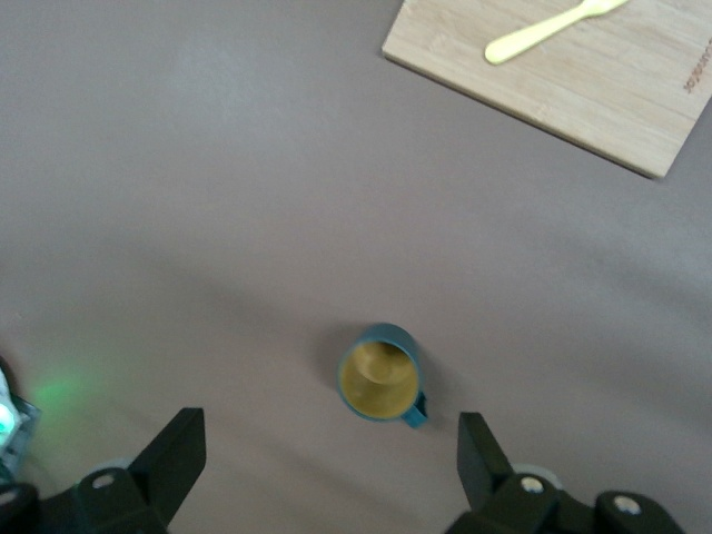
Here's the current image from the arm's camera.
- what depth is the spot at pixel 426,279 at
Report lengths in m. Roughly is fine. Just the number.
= 0.50
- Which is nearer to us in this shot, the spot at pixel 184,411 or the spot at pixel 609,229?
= spot at pixel 184,411
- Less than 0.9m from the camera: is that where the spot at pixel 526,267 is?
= Yes
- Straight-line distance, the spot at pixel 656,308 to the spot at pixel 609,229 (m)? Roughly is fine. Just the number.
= 0.10
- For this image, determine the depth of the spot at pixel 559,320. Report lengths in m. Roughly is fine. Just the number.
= 0.48
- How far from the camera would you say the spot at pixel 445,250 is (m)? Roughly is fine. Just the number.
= 0.49
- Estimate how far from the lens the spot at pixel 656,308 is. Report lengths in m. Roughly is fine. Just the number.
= 0.46
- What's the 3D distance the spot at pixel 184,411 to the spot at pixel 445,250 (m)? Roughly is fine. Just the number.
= 0.38
